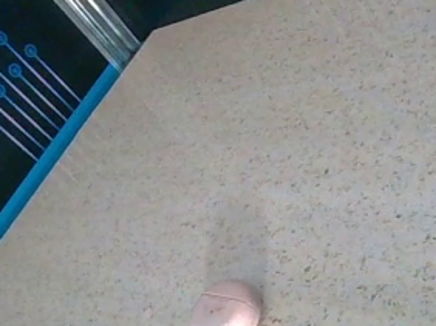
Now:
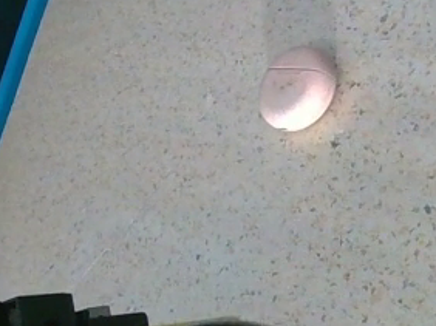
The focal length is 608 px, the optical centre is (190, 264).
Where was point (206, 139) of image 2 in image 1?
out of view
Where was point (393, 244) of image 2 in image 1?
out of view
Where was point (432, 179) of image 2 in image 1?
out of view
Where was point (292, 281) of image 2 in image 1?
out of view
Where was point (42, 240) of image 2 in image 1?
out of view
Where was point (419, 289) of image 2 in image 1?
out of view
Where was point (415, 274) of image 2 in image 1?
out of view
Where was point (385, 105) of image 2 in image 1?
out of view
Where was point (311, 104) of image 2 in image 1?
out of view
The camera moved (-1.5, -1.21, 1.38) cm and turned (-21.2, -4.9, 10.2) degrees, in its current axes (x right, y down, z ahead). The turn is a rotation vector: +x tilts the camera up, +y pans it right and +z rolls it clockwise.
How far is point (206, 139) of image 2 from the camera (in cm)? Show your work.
Match in image 1: out of view, so can't triangulate
Estimated depth: about 41.9 cm
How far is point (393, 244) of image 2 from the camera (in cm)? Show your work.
Match in image 1: out of view, so can't triangulate
Estimated depth: about 29.7 cm
